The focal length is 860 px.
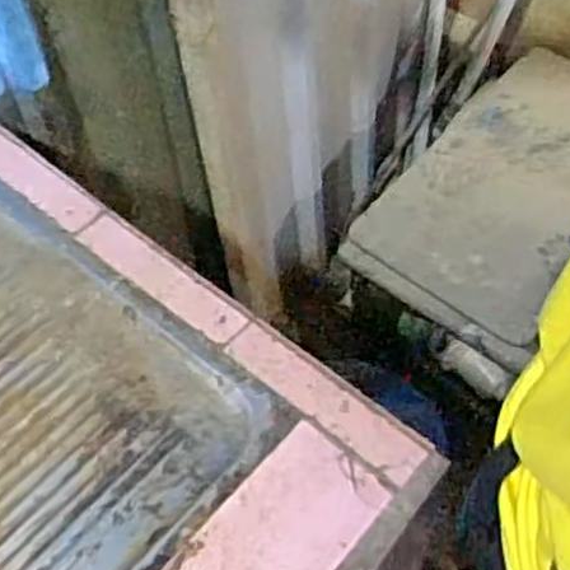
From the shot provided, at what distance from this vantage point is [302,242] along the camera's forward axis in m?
1.49

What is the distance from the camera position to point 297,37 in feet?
4.22

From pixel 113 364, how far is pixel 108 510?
5.15 inches

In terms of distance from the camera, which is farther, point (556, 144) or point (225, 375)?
point (556, 144)

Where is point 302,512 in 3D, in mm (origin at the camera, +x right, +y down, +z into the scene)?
(14, 178, 689)

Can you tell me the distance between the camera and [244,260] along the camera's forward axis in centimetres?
140.0

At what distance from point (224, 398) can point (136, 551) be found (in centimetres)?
14.2

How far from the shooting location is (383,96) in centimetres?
151.7

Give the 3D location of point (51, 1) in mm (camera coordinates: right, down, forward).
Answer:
(-251, -304, 927)

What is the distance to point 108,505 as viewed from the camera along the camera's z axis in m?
0.71

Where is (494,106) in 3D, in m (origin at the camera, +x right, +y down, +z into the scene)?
(0.363, -0.310, 1.474)

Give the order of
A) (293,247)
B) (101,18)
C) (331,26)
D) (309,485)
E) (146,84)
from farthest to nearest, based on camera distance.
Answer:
(293,247)
(331,26)
(146,84)
(101,18)
(309,485)

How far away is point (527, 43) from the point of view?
1.51 m

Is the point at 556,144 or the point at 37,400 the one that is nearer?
the point at 37,400

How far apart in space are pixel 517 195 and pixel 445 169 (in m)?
0.12

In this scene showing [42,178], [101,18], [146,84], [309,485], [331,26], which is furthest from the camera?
[331,26]

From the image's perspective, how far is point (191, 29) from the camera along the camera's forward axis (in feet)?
3.29

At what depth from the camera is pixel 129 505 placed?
709mm

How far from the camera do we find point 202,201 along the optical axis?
1.30 meters

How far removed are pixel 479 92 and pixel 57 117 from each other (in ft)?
2.64

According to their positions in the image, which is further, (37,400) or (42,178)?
(42,178)

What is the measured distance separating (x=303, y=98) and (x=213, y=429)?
753 mm

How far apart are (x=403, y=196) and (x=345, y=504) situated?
29.92 inches
